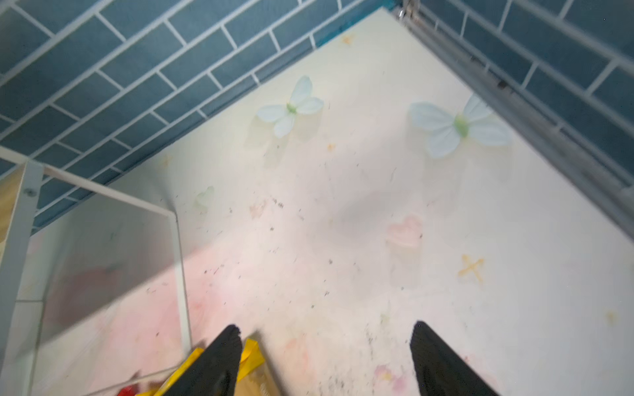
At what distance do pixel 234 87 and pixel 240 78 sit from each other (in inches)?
0.75

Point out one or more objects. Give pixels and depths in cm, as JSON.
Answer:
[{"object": "yellow bag", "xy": [252, 350], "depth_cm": 23.6}]

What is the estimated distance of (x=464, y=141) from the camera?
259 mm

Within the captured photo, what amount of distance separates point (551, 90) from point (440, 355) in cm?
33.5

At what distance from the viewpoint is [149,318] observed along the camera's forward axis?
31.0 centimetres

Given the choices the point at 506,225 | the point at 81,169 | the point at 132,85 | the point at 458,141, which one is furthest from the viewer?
the point at 81,169

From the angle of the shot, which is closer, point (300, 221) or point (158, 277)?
point (300, 221)

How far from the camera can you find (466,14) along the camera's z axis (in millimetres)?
315

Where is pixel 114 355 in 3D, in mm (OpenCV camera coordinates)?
(-286, 197, 309)

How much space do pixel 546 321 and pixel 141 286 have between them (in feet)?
1.58

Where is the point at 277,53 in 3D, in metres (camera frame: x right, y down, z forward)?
(-0.071, -0.241, 0.382)

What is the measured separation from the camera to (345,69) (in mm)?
357

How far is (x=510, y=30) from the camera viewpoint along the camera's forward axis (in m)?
0.27

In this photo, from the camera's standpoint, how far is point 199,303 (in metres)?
0.29

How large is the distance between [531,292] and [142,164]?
24.09 inches

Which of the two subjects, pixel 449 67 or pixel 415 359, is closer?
pixel 415 359

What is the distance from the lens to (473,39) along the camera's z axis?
0.31m

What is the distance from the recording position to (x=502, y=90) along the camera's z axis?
0.903 ft
